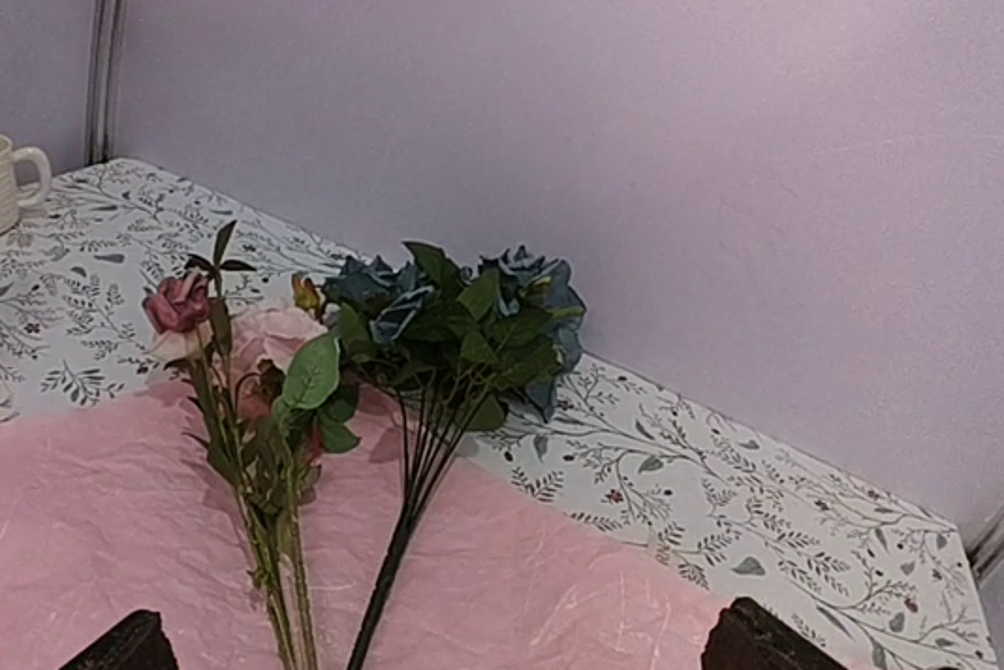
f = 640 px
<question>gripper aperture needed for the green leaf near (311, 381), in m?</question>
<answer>0.032 meters</answer>
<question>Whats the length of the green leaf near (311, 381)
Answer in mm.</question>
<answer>52 millimeters</answer>
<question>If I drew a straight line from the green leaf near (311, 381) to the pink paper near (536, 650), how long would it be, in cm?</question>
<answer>20.7 centimeters</answer>
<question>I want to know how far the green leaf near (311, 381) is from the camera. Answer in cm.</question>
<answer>39.0 centimeters</answer>
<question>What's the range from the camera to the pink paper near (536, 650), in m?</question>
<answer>0.308 meters</answer>
